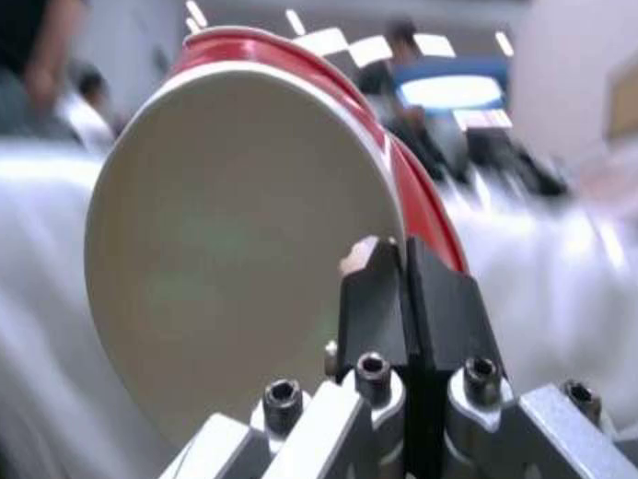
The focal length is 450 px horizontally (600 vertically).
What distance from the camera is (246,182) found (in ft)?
0.523

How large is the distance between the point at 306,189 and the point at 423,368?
0.072 meters

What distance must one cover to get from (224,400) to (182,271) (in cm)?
4.3

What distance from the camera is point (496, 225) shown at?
326mm

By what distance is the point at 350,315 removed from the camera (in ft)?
0.384

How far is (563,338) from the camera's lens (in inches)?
11.68

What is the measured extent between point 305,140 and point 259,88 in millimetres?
19

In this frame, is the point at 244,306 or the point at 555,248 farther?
the point at 555,248

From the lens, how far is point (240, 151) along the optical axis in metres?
0.155

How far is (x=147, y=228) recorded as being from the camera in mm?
167

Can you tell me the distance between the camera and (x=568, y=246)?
313 mm

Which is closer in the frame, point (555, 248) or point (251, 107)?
point (251, 107)

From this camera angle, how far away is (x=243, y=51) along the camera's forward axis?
16.0cm

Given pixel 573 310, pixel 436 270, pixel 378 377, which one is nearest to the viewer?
pixel 378 377

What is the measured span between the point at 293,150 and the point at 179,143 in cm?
3.8

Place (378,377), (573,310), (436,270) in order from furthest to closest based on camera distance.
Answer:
(573,310) > (436,270) > (378,377)

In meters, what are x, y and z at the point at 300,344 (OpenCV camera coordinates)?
(-0.007, 0.031, 0.177)

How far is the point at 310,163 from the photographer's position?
154mm

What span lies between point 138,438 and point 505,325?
27.5 centimetres

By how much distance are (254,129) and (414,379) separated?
0.084 metres

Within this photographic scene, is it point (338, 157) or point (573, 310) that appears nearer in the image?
point (338, 157)

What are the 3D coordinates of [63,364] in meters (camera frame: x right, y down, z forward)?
(-0.187, 0.069, 0.345)

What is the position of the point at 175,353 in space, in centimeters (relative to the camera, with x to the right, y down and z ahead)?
(-5.6, 3.4, 18.2)
